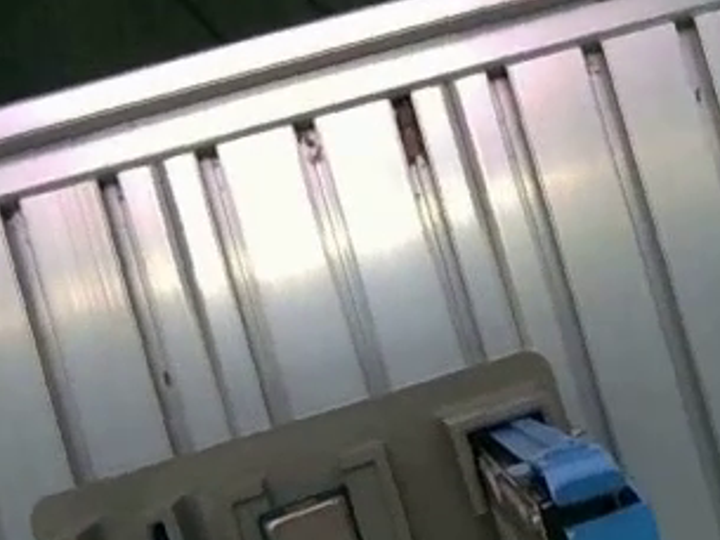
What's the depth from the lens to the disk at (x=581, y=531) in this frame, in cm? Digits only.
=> 20.5
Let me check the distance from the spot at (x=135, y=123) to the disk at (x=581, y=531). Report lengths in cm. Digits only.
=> 25.4
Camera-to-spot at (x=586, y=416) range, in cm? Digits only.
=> 36.8
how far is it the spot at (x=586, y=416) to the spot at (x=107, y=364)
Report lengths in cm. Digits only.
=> 19.0
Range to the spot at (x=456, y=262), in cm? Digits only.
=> 37.4
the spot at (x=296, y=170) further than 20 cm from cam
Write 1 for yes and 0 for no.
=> 1
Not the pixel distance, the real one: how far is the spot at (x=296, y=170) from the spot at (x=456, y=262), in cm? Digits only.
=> 7.3
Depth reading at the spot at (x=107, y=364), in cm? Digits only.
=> 37.0
